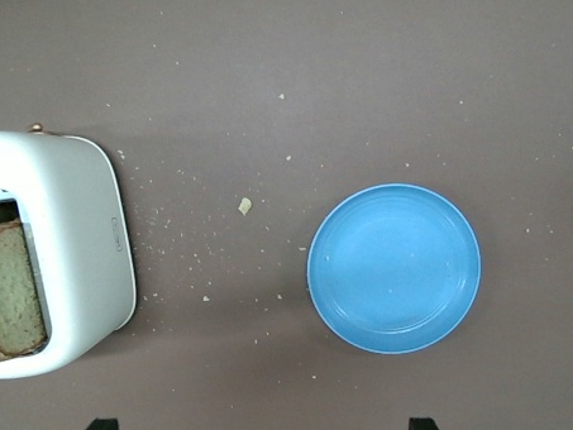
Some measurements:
**Question:** What's the depth to the point at (122, 175)? Round it. Tell me briefly.
**Answer:** Looks like 23 inches.

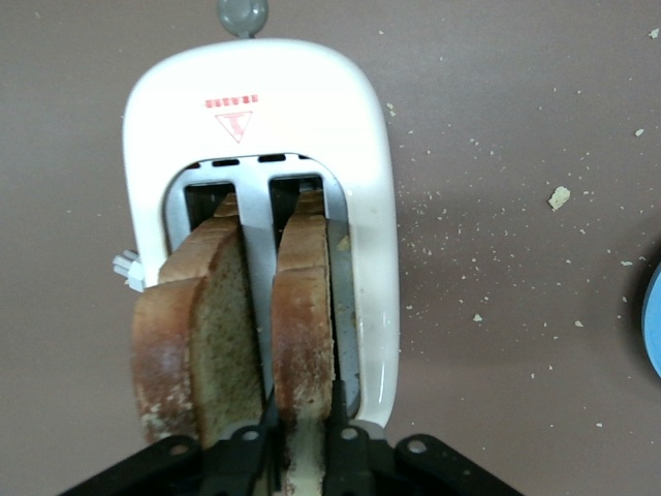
**Question:** What's the depth to the point at (360, 49)? Round it. Tell me briefly.
**Answer:** Looks like 12 inches.

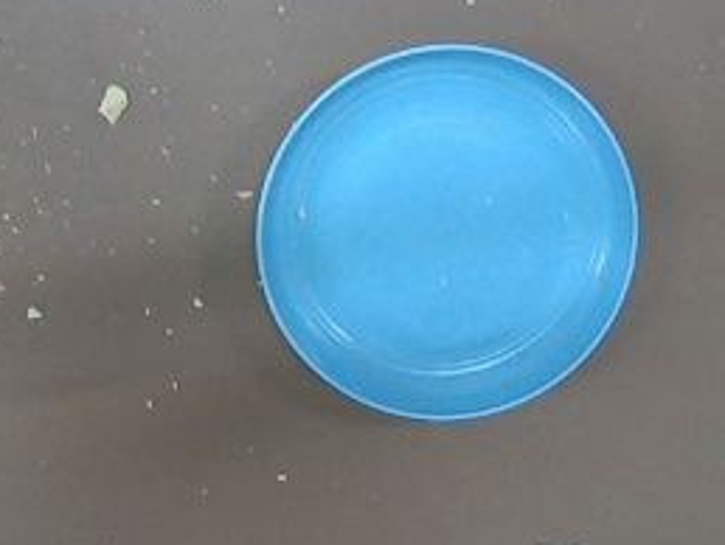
**Question:** What's the depth to the point at (155, 254)? Round it. Tell me briefly.
**Answer:** Looks like 23 inches.

